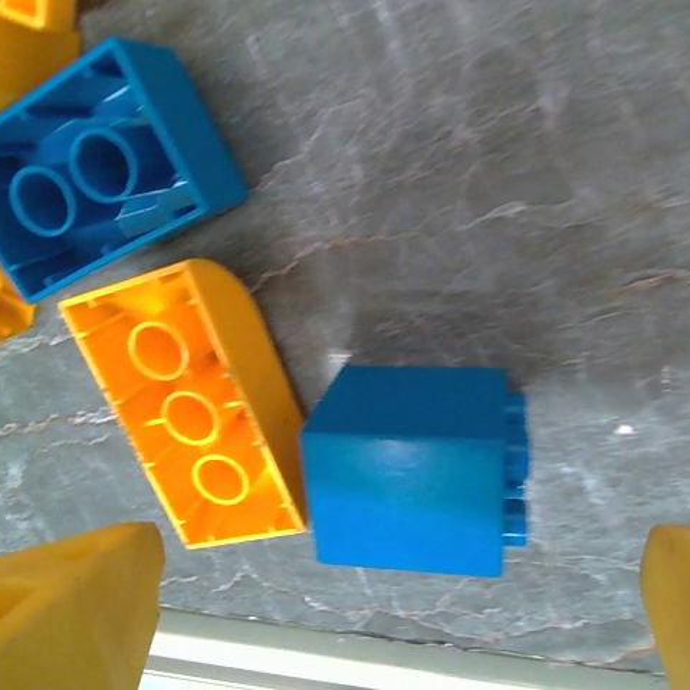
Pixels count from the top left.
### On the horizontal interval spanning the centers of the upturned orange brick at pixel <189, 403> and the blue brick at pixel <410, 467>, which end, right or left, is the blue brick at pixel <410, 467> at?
right

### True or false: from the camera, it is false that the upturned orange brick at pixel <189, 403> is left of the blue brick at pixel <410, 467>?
false

